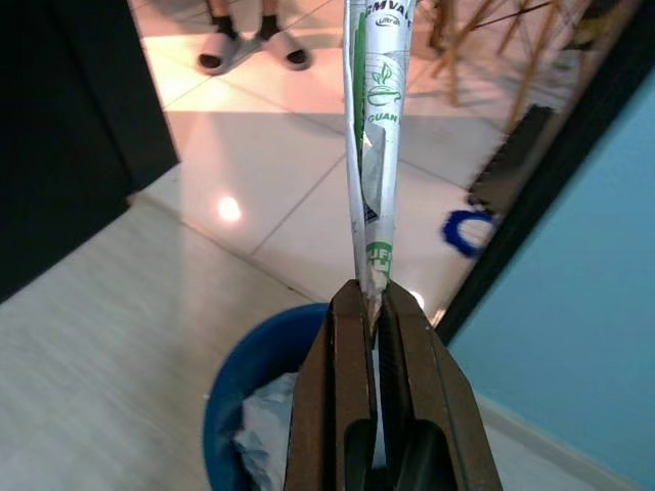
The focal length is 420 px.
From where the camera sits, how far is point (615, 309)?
427 mm

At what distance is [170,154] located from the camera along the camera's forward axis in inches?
43.38

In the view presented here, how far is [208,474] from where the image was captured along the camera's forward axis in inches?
17.08

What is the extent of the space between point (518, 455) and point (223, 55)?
138.7 centimetres

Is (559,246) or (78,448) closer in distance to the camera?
(559,246)

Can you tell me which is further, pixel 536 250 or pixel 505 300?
pixel 505 300

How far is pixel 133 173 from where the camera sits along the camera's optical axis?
1.015 metres

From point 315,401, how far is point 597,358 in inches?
21.11

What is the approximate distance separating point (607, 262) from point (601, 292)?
1.68 inches

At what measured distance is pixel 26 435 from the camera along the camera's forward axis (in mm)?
738

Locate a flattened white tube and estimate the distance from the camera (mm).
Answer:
(373, 153), 102 mm

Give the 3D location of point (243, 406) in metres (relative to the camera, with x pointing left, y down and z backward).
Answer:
(0.114, 0.222, -0.571)

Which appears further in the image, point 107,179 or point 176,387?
point 107,179

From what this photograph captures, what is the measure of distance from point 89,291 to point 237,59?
959 mm

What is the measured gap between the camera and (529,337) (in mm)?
536

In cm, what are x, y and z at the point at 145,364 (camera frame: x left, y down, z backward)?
(35.3, 23.7, -82.0)

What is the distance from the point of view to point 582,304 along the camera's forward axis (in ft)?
1.465

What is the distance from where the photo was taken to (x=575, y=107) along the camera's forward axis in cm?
34.5
